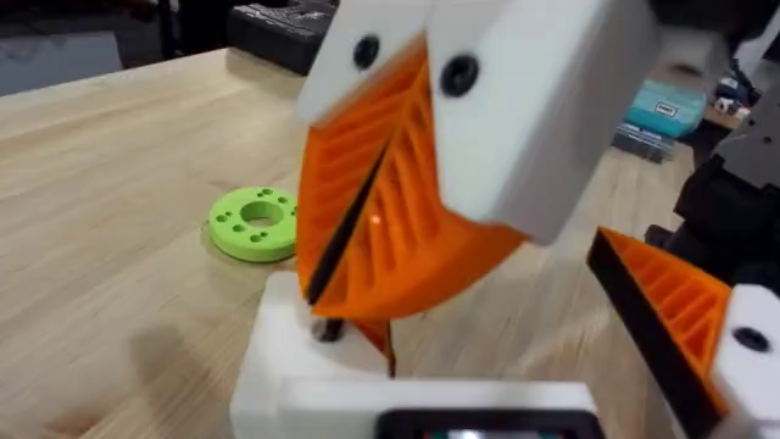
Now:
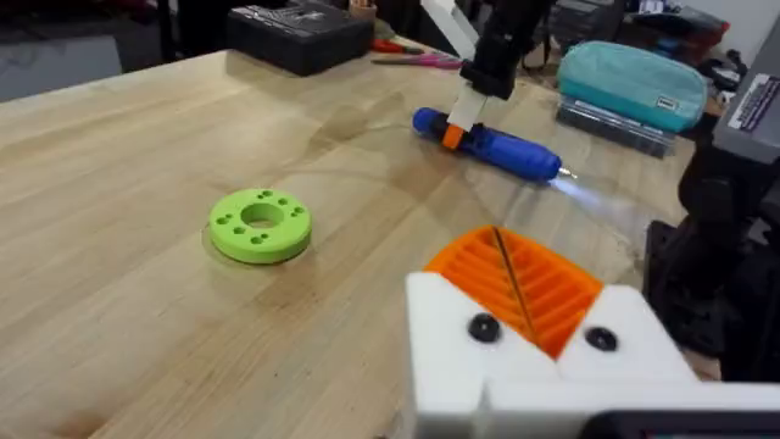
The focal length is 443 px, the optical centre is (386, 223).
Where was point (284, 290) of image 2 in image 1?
hidden
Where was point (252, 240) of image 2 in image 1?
[252, 238]
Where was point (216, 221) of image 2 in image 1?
[215, 218]
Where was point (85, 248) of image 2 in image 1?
[84, 243]
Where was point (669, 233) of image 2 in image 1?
[667, 238]
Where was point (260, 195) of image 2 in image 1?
[260, 193]
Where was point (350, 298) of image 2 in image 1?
hidden
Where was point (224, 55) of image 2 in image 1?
[225, 53]
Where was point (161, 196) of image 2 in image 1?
[160, 193]
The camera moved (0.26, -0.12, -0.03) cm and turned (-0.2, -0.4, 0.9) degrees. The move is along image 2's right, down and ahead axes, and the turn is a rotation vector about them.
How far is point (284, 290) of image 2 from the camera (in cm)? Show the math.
Same point in image 1: hidden, so can't triangulate
Estimated depth: about 36.3 cm
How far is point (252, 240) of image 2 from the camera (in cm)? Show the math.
Same point in image 1: (252, 238)
Lens distortion: small
Without the rotation = (252, 238) rotated by (0.2, 0.4, -0.9) degrees = (256, 238)
Disparity in x = 256 - 252 = 4 px, too small to triangulate
Estimated depth: about 37.6 cm
